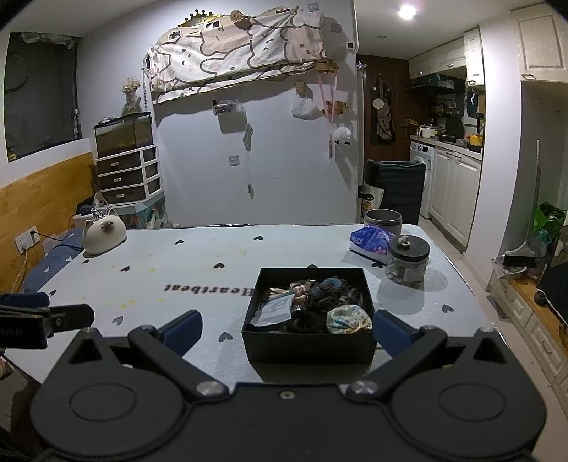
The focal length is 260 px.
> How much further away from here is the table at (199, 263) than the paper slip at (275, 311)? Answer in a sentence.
Relative to the camera, the table at (199, 263) is deeper than the paper slip at (275, 311) by 10.1 inches.
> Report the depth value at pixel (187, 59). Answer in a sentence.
The z-distance from the camera to pixel (187, 59) is 42.3 inches.
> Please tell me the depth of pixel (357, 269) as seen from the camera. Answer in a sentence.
The estimated depth of pixel (357, 269) from the camera is 19.5 inches.
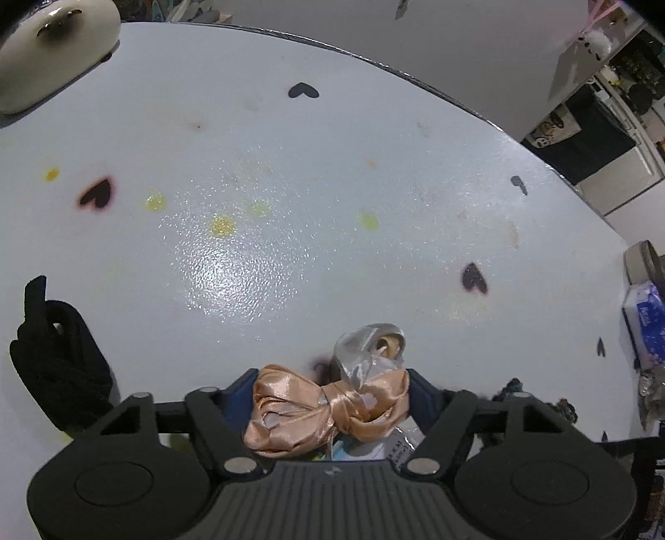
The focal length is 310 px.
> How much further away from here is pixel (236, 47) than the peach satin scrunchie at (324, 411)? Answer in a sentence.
Relative to the camera, pixel (236, 47) is deeper than the peach satin scrunchie at (324, 411) by 4.3 inches.
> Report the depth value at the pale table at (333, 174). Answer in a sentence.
The z-distance from the camera to the pale table at (333, 174) is 8.6 inches.
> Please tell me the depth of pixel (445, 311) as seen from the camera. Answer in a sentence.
The estimated depth of pixel (445, 311) from the camera is 8.4 inches.
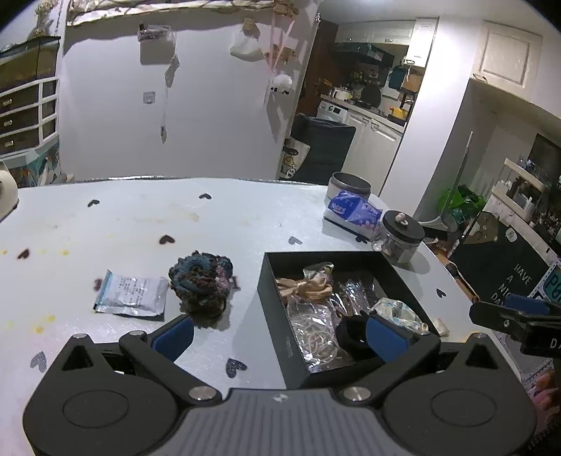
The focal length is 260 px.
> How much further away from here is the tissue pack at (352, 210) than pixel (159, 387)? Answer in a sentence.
Relative to the camera, the tissue pack at (352, 210) is deeper than pixel (159, 387) by 19.5 inches.
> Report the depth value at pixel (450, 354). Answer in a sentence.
The z-distance from the camera to pixel (450, 354) is 3.0 inches.
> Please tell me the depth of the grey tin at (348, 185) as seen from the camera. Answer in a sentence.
The estimated depth of the grey tin at (348, 185) from the camera is 24.4 inches.
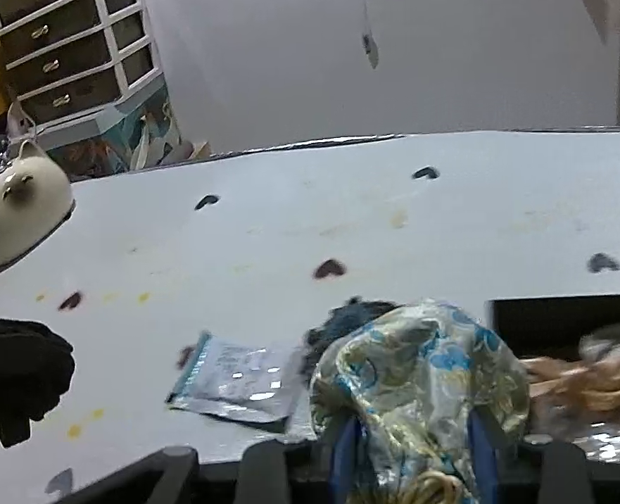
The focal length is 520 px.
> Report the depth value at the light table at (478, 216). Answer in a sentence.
The z-distance from the camera to the light table at (478, 216) is 18.7 inches.
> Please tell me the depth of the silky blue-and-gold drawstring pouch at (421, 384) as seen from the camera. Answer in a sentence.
The estimated depth of the silky blue-and-gold drawstring pouch at (421, 384) from the camera is 5.0 inches.
